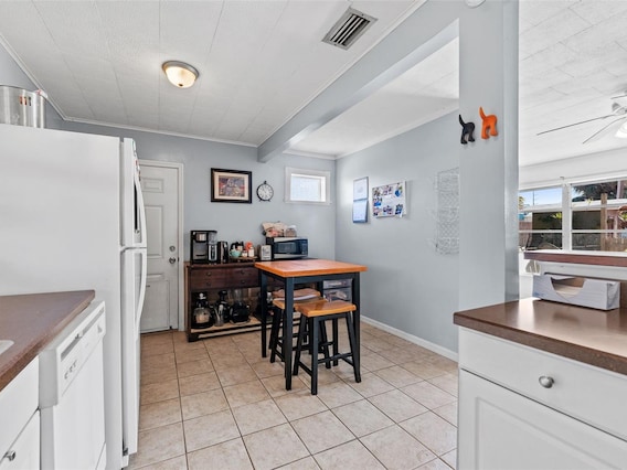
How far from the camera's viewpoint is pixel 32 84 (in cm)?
225

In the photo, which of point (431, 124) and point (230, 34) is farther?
point (431, 124)

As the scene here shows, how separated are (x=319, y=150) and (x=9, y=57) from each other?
3.31 m

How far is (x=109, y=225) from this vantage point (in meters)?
1.34

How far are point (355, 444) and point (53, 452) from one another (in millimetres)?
1482

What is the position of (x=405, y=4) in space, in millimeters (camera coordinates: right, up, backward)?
(490, 1234, -1597)

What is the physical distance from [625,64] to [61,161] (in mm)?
3690

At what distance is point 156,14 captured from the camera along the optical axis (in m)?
1.63

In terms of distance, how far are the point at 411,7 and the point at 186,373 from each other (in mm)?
3096

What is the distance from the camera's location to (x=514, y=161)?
1277 millimetres

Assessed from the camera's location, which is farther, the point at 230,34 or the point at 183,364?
the point at 183,364

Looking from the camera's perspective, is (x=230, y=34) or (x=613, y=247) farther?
(x=613, y=247)

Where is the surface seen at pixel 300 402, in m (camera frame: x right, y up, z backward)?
(-0.10, -1.22, -2.14)

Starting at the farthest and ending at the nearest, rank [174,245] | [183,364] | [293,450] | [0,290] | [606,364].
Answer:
[174,245]
[183,364]
[293,450]
[0,290]
[606,364]

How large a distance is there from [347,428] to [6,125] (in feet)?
7.75

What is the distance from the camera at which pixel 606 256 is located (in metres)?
1.17

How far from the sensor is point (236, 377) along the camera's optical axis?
247cm

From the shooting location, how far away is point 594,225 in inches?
188

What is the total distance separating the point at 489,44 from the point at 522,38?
1000mm

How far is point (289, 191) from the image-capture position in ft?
14.4

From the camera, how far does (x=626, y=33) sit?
192 cm

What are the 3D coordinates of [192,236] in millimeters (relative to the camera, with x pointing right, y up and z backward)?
(-1522, -21, -3603)

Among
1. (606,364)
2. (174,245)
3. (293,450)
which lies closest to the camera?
(606,364)
